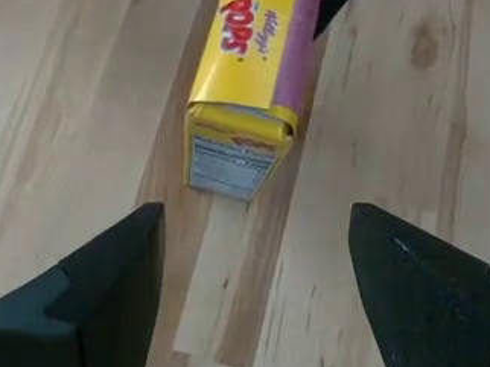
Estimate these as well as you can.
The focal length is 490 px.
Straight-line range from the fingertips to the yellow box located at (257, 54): 8.4 cm.
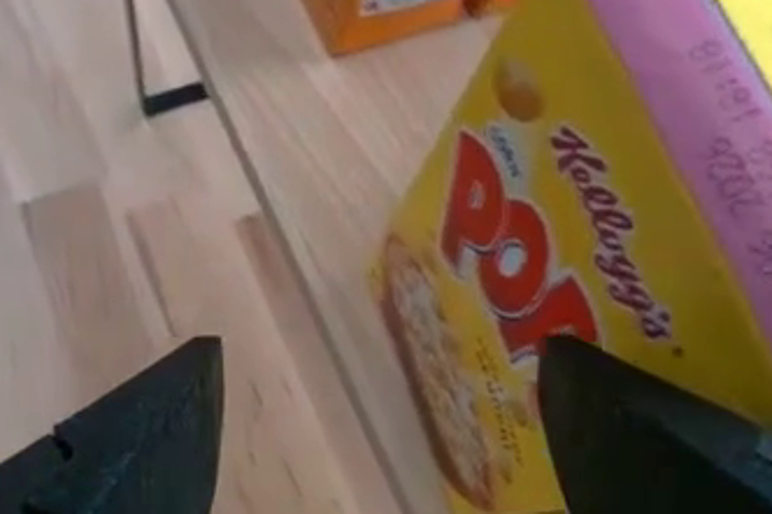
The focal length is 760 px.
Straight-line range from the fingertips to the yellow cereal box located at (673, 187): 4.5 cm.
